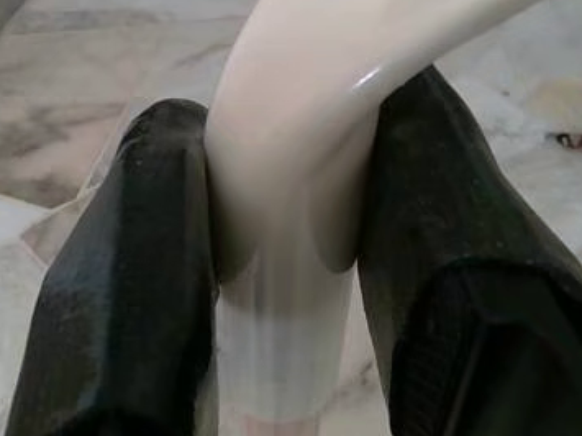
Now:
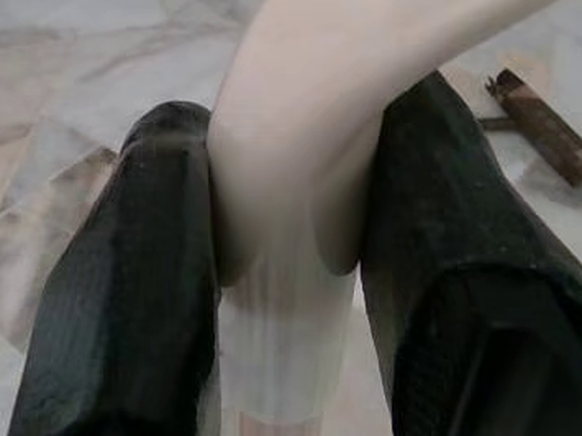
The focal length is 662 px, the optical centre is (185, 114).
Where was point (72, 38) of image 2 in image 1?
[169, 23]
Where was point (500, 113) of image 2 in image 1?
out of view
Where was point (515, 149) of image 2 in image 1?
out of view
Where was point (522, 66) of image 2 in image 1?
out of view
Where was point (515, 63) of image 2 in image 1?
out of view
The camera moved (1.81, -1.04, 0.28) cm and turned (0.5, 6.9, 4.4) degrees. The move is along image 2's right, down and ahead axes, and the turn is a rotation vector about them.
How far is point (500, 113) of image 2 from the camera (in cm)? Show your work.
In image 1: out of view, so can't triangulate
Depth by eye: about 107.7 cm
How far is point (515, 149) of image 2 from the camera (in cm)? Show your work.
In image 1: out of view, so can't triangulate
Depth by eye: about 102.6 cm
